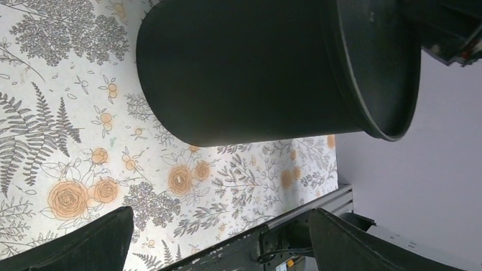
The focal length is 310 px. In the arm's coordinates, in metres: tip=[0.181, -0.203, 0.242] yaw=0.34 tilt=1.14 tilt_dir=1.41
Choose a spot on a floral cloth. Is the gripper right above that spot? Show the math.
Floral cloth: pixel (50, 149)
Spot straight below the gripper: (58, 199)
Offset right in the image ≈ -0.010 m
Offset up in the image ≈ 0.051 m
Image right, in the arm's axes = (cos(yaw), sin(yaw)) = (cos(0.34), sin(0.34)) = (0.943, 0.333)
Image up, in the arm's axes = (-sin(yaw), cos(yaw)) = (-0.333, 0.943)
Move = offset right × image right + offset up × image up = -0.010 × (0.943, 0.333) + 0.051 × (-0.333, 0.943) = (-0.026, 0.045) m
New position = tip + move = (0.181, -0.203) + (-0.026, 0.045) = (0.155, -0.158) m
Distance to move = √((-0.026)² + 0.045²) = 0.052 m
Lined up (within 0.02 m)? 0.052 ≥ 0.02, so no
